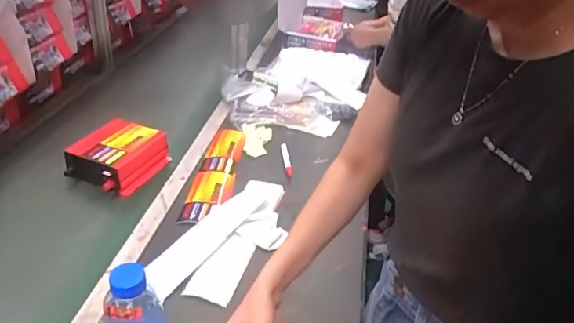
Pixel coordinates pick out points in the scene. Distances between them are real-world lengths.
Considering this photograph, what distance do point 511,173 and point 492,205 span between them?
3.0cm

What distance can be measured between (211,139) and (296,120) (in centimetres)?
23.4

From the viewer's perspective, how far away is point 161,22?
5.977 feet

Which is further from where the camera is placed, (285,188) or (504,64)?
(285,188)

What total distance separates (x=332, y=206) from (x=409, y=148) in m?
0.171

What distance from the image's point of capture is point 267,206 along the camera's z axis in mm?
957

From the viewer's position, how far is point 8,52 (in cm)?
100.7

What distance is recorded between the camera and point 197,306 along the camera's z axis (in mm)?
741

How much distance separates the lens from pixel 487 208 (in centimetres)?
40.9

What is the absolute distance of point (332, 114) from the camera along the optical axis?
1.276m

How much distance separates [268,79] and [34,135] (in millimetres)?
628

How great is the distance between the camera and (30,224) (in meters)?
0.911

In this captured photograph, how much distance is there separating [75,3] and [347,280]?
101.4cm

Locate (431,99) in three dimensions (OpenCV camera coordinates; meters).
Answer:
(0.149, -0.064, 0.495)

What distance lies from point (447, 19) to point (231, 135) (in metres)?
0.747

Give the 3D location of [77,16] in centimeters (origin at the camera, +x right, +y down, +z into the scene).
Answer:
(-58.0, -40.0, 132.6)

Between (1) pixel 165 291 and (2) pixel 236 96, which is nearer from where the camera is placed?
(1) pixel 165 291

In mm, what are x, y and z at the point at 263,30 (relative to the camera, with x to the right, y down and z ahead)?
(-78, -441, 1617)

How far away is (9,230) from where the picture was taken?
2.915ft

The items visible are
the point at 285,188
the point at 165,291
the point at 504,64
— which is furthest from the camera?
the point at 285,188

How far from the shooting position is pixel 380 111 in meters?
0.629

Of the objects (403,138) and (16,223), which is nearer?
(403,138)

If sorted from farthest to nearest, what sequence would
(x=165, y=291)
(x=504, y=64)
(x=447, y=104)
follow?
(x=165, y=291), (x=447, y=104), (x=504, y=64)
